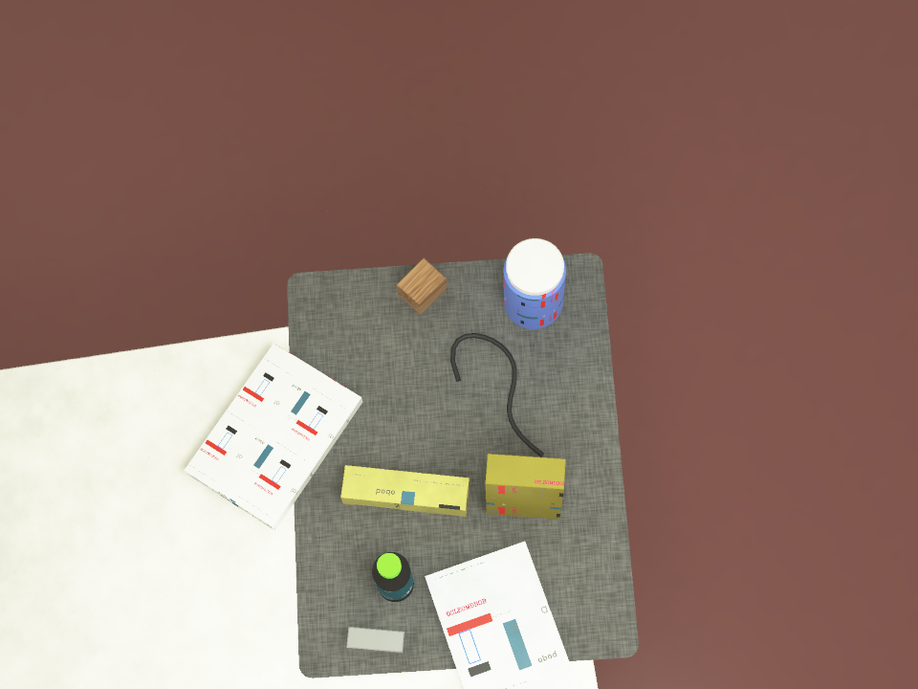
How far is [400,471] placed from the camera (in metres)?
2.219

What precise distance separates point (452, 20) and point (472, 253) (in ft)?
1.702

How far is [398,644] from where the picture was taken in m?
2.171

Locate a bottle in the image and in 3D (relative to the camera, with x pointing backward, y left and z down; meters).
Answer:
[393, 576], at (-2.085, 0.082, 0.290)

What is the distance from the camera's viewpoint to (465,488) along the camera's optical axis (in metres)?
2.210

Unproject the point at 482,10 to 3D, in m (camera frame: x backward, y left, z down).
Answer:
(-3.460, -0.049, -0.695)

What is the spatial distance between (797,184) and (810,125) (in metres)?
0.132

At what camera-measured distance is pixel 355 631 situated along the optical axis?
2178 millimetres

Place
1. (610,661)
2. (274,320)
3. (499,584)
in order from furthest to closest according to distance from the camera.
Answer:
1. (274,320)
2. (610,661)
3. (499,584)

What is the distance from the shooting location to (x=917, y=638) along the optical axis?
3.034m

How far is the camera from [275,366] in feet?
7.507

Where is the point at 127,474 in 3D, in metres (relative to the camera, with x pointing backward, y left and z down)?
(-2.269, 0.452, 0.177)

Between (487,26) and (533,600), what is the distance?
1607mm

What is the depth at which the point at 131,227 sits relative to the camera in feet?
10.920

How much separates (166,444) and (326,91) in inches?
51.68

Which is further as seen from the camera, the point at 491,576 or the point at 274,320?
the point at 274,320

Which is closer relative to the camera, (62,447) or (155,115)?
(62,447)

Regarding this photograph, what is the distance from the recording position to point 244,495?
2.232 m
